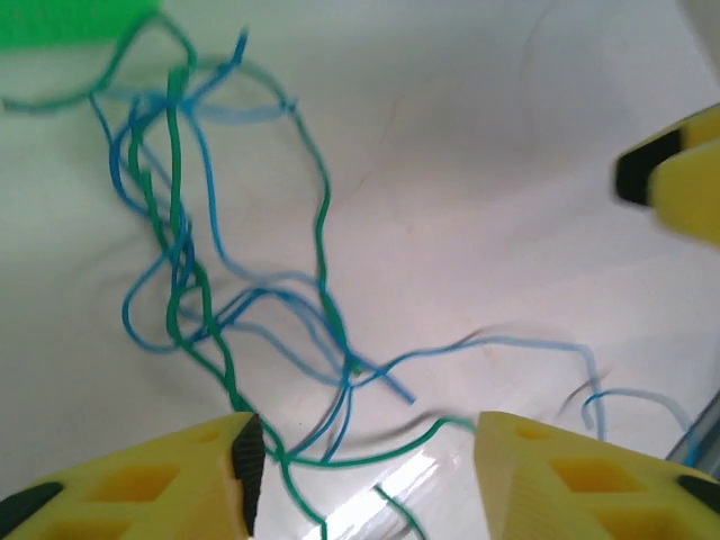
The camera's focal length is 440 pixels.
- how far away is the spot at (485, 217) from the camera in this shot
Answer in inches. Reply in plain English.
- From the lens, the spot at (485, 217) is about 10.1 inches away.
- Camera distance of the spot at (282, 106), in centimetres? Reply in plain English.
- From the viewpoint of this photo, the spot at (282, 106) is 21.6 centimetres away.
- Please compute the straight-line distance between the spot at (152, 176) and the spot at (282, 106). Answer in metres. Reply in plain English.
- Taking depth into account, the spot at (152, 176) and the spot at (282, 106) are 0.072 metres apart.
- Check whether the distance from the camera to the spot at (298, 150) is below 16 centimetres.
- No
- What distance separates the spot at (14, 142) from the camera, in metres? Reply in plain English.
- The distance between the lens and the spot at (14, 142) is 0.161 metres.
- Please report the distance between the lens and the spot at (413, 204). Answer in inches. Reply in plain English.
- The distance from the camera to the spot at (413, 204) is 9.3 inches.
